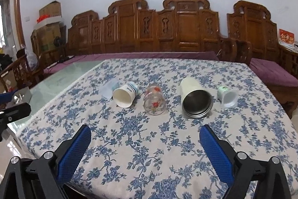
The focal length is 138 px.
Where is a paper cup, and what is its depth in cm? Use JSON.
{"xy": [125, 94], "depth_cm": 43.6}
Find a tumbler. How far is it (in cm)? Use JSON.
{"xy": [195, 98], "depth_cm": 38.2}
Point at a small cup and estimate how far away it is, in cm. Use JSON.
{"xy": [227, 96], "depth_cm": 37.7}
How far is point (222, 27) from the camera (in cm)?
125.3
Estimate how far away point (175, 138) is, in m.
0.320
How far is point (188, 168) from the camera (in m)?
0.242
